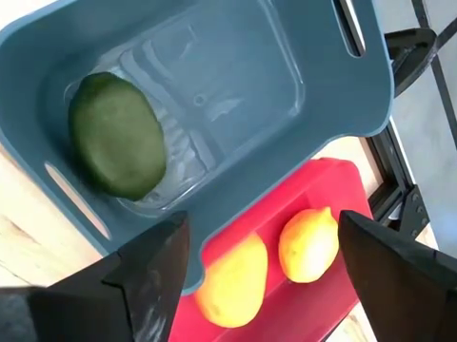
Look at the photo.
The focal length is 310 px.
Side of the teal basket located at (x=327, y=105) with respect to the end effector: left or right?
Right, no doubt.
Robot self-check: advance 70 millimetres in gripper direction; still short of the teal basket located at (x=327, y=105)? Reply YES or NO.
YES
